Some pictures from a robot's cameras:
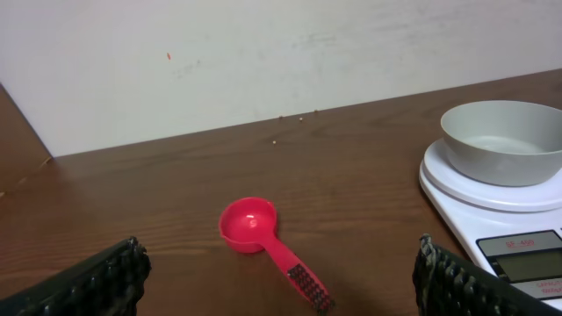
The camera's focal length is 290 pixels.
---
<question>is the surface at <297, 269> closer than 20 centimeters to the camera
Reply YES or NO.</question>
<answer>NO.</answer>
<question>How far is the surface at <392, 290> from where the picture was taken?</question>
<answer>24.8 centimeters.</answer>
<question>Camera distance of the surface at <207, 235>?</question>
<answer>34.9 centimeters.</answer>
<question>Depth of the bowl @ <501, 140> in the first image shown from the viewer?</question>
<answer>33.4 centimeters.</answer>
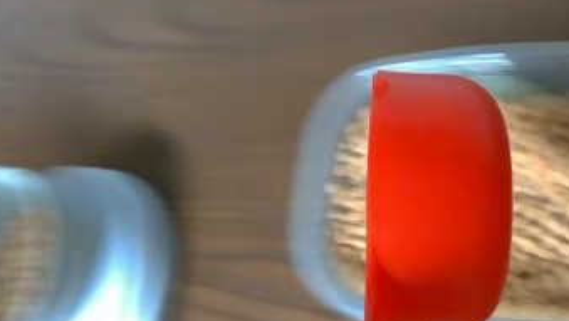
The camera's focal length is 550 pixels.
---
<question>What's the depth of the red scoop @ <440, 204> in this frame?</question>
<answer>10.2 centimeters.</answer>
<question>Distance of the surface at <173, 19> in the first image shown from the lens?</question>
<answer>52.0 centimeters.</answer>
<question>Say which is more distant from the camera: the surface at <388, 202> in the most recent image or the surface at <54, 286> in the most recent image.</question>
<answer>The surface at <54, 286> in the most recent image.</answer>
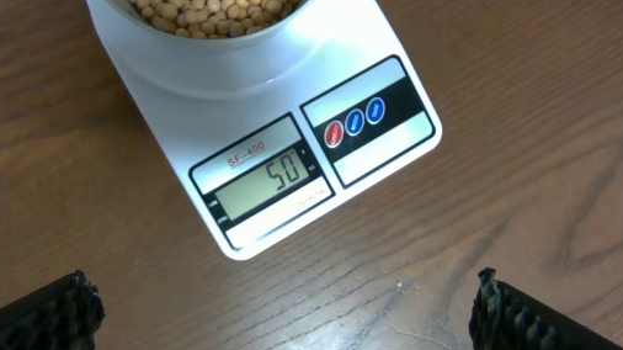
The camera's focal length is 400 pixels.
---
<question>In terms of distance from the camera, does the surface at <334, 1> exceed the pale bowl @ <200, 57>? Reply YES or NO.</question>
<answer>YES.</answer>
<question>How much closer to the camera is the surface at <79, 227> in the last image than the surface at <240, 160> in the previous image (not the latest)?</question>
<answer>14.2 centimeters.</answer>
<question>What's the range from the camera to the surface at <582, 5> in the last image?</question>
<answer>28.3 centimeters.</answer>
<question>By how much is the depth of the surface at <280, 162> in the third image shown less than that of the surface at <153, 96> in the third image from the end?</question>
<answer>36.1 centimeters.</answer>
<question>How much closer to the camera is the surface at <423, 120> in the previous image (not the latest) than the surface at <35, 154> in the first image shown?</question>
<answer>51.5 centimeters.</answer>
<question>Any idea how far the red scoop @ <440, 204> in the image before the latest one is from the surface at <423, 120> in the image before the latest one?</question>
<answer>1.8 centimeters.</answer>
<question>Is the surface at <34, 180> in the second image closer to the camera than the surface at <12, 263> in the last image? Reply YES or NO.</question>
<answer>NO.</answer>
